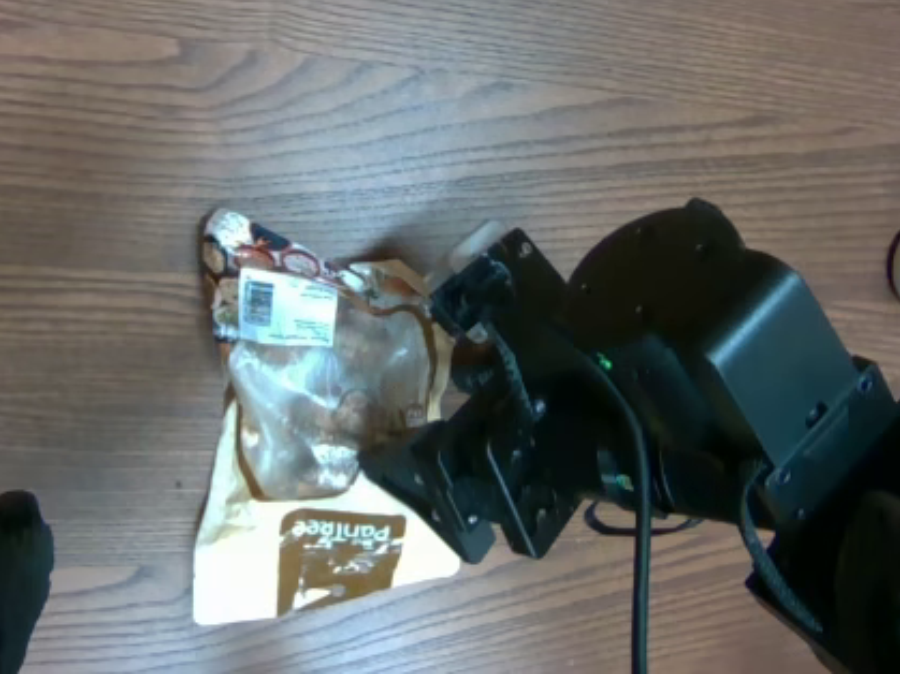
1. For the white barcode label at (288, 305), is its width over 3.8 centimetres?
yes
